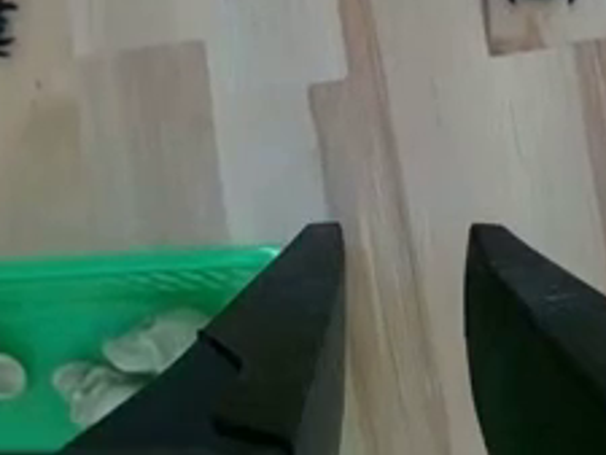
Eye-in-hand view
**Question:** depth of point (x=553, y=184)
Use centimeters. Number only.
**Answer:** 25.7

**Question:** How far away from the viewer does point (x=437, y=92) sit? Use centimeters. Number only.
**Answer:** 26.2

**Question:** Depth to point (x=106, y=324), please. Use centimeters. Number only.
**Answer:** 26.9

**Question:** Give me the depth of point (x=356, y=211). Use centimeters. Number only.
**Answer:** 26.5

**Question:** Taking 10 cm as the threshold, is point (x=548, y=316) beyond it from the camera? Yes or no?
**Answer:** no

